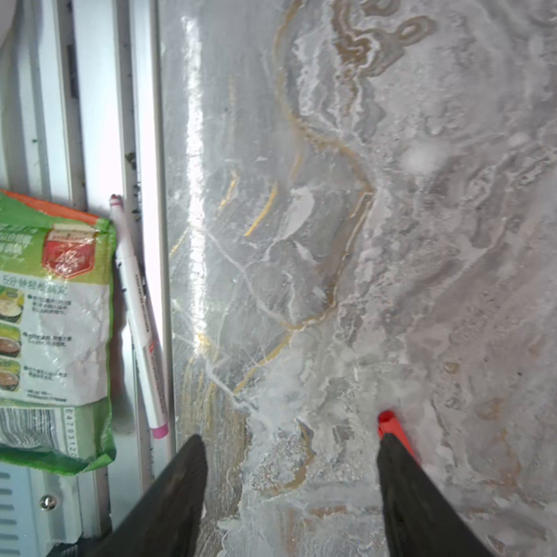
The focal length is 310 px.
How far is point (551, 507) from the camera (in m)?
0.20
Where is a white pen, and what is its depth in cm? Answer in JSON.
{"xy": [130, 273], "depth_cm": 17.0}
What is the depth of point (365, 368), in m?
0.18
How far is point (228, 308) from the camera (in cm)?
17.9
